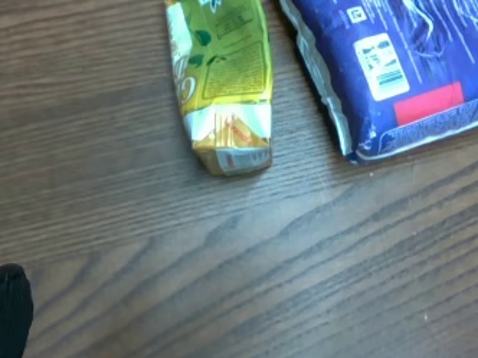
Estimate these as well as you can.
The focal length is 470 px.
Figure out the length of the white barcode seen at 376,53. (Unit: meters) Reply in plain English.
Looks like 0.03 m.
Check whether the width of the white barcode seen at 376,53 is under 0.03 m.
yes
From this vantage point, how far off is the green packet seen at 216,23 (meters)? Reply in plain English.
The camera is 0.24 m from the green packet seen at 216,23.
